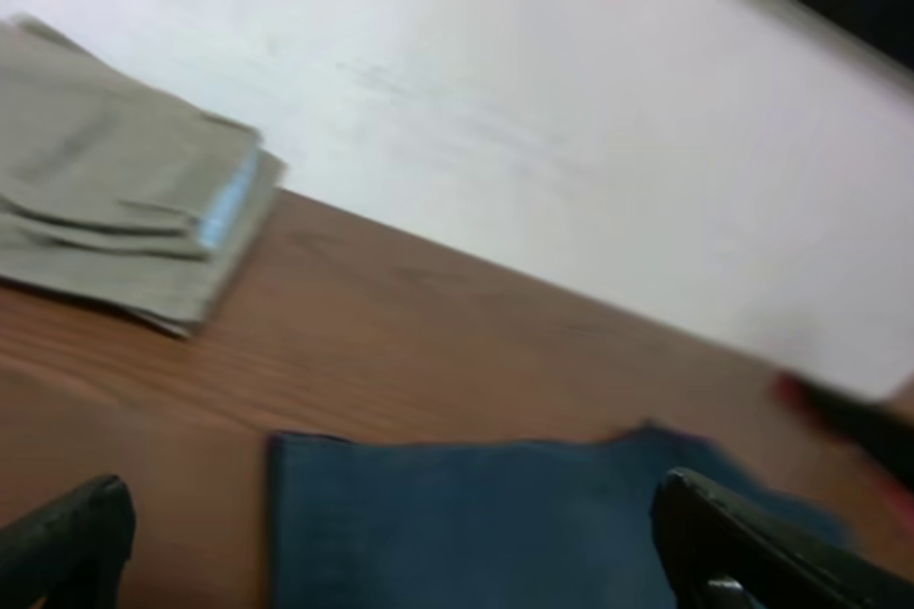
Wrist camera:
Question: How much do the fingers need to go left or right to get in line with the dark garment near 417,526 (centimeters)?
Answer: Right by 1.3 cm

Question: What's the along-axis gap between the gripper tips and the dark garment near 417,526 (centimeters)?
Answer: 14.6 cm

